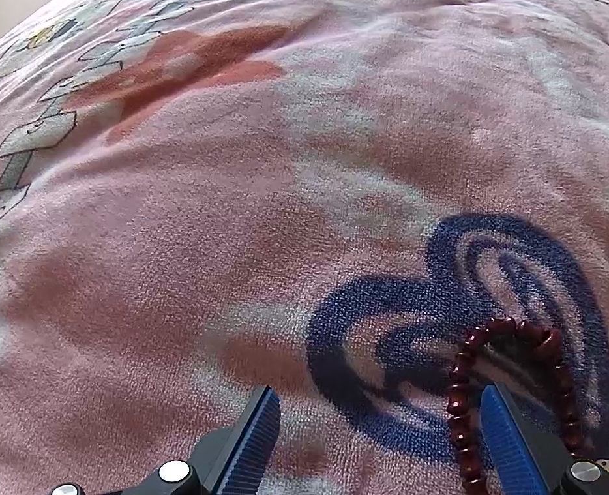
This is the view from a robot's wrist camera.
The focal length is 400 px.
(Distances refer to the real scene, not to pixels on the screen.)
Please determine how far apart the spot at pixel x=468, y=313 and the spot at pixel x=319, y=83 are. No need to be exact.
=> 6 in
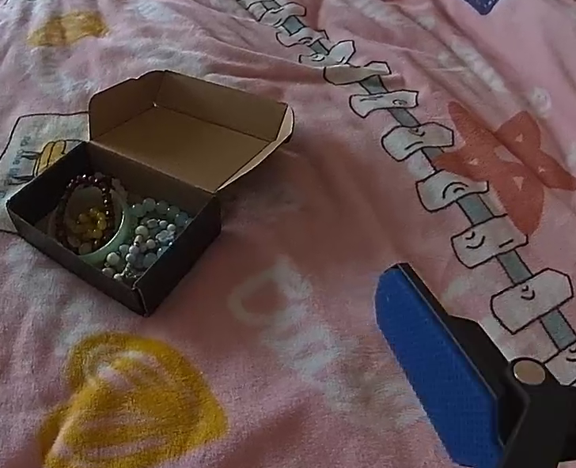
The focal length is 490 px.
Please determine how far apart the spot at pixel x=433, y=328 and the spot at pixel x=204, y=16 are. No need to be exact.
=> 24 in
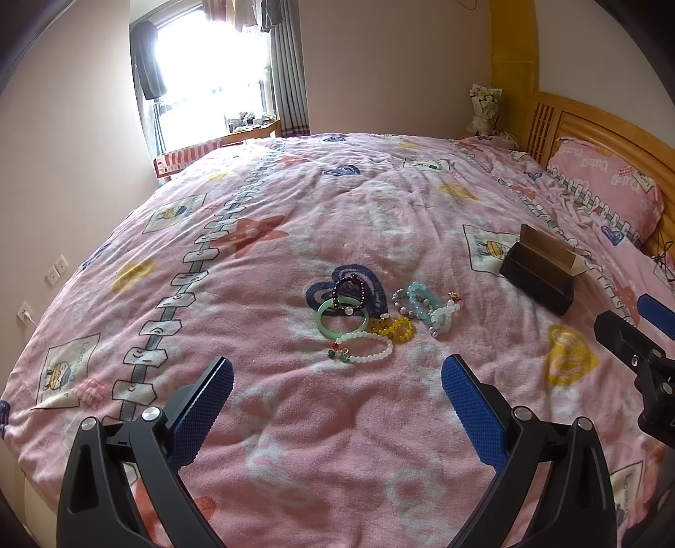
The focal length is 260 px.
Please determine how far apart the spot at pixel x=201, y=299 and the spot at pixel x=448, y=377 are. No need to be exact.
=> 16 in
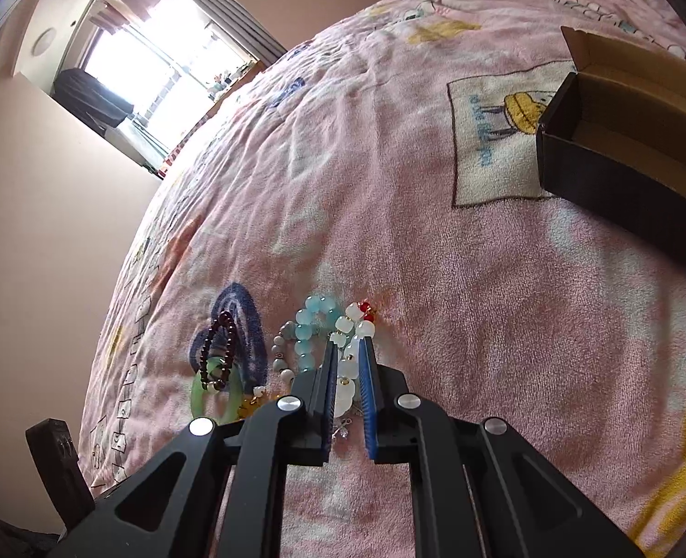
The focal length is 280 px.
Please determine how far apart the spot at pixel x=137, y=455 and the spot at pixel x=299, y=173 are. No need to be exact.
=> 17 in
